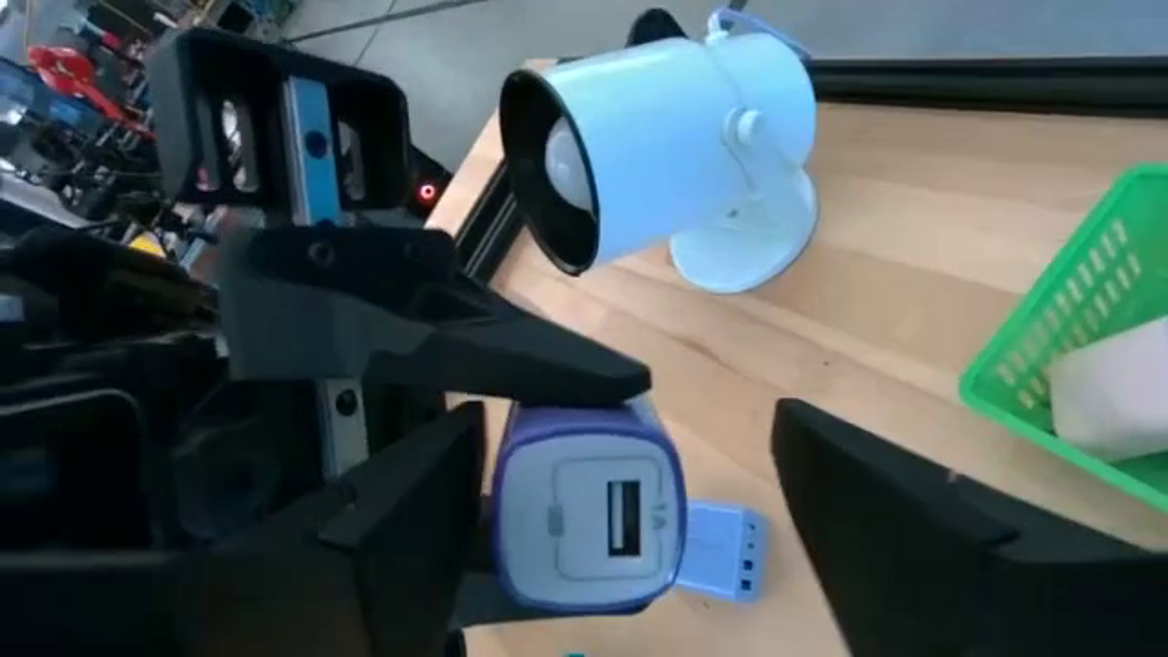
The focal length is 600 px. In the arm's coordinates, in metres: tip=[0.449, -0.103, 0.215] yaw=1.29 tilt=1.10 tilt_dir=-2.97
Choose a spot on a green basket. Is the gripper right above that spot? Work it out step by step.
Green basket: pixel (1097, 294)
Spot straight below the gripper: (639, 427)
Gap right in the picture ≈ 0.091 m
Gap up in the picture ≈ 0.099 m
Picture right, in the arm's axes = (cos(yaw), sin(yaw)) = (cos(1.29), sin(1.29)) = (0.277, 0.961)
Picture up, in the arm's axes = (-sin(yaw), cos(yaw)) = (-0.961, 0.277)
Move = gap right * picture right + gap up * picture up = 0.091 * (0.277, 0.961) + 0.099 * (-0.961, 0.277) = (-0.070, 0.115) m
New position = tip + move = (0.449, -0.103) + (-0.070, 0.115) = (0.379, 0.012) m
Length of the move = sqrt((-0.070)^2 + 0.115^2) = 0.135 m
Lined up (within 0.02 m)? 0.135 >= 0.02, so no
